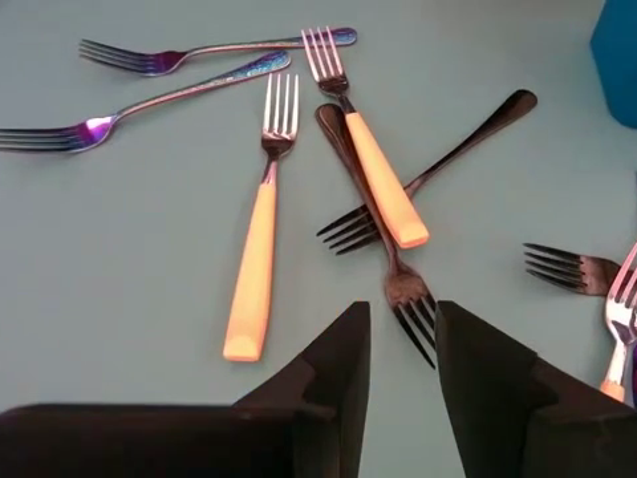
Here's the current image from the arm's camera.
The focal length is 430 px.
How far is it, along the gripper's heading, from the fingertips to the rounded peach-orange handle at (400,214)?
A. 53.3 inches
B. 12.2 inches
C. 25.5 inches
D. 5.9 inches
D. 5.9 inches

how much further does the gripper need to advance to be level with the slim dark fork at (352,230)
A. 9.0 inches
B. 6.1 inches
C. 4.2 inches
B. 6.1 inches

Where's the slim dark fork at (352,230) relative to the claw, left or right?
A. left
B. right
A. left

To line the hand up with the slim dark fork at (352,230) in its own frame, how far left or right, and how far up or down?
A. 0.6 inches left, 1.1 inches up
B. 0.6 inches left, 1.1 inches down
B. 0.6 inches left, 1.1 inches down

